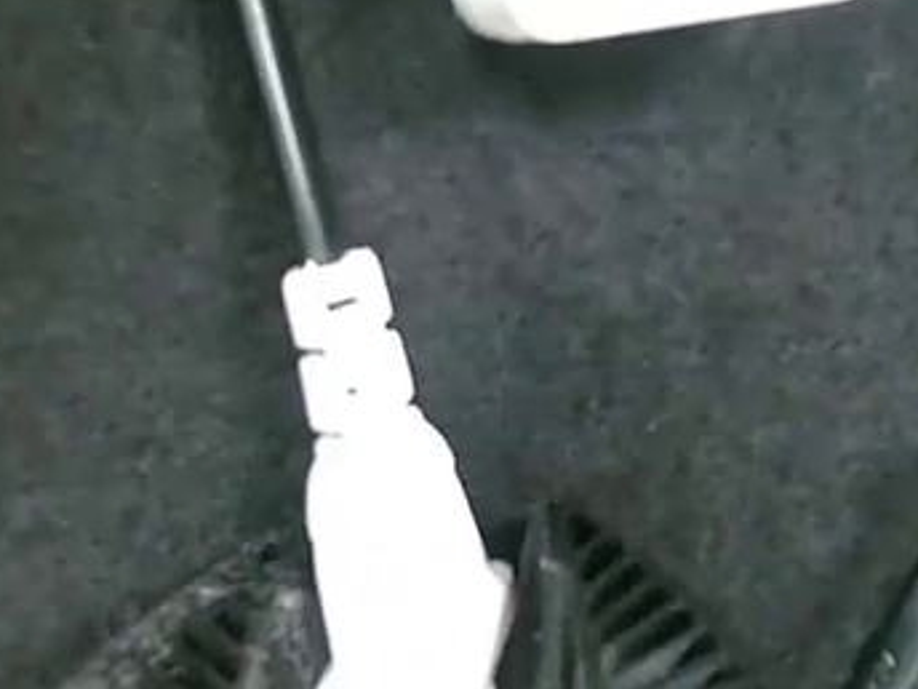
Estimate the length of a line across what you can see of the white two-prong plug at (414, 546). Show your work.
Real span ≈ 1.6 cm
Opposite edges: (312, 555), (480, 541)
Span in pixels = sqrt((480 - 312)^2 + (555 - 541)^2) = 169 px
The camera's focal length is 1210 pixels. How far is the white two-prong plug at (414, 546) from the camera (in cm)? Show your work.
Depth = focal length * real span / span in pixels = 1210 * 1.6 / 169 = 11.5 cm
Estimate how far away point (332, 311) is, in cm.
10.8
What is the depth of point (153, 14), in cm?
9.9
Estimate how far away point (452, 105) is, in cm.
10.6
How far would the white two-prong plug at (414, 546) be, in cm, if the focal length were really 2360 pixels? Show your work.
Depth = focal length * real span / span in pixels = 2360 * 1.6 / 169 = 22.3 cm
